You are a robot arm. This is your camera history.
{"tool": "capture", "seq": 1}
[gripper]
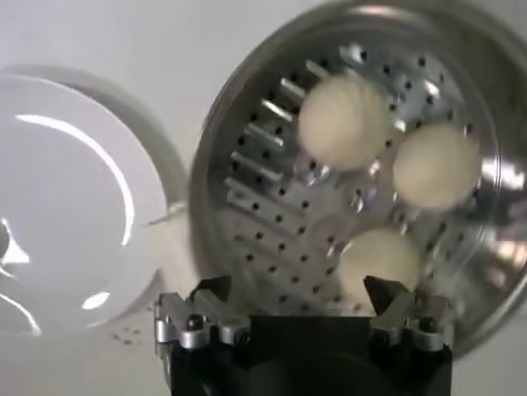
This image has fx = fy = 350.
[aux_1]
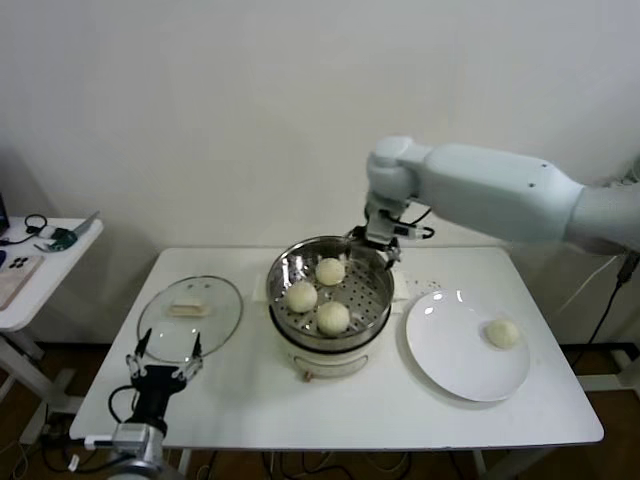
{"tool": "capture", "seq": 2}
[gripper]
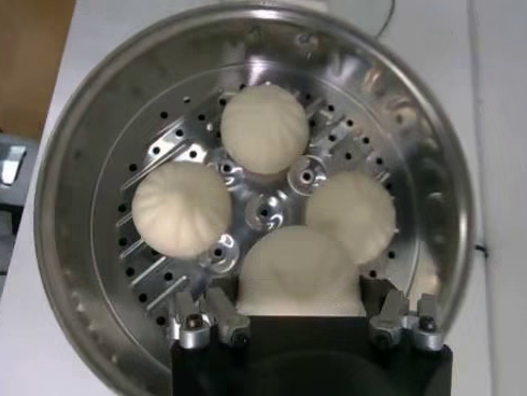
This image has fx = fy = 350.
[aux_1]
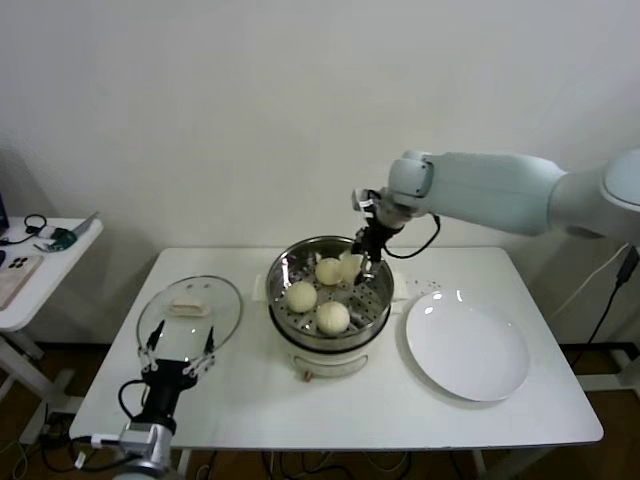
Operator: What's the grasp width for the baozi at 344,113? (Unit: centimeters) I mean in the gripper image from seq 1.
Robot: 7.6 cm.
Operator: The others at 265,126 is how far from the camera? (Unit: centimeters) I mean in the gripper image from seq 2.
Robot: 27.6 cm.
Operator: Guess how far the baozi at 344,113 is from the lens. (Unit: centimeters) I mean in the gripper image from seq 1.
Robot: 26.0 cm.
